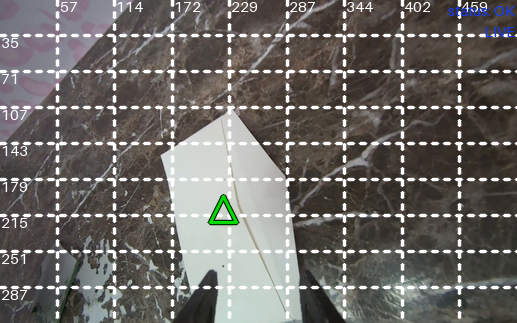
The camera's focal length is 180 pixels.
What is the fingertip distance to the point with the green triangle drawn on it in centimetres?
12.3 cm away.
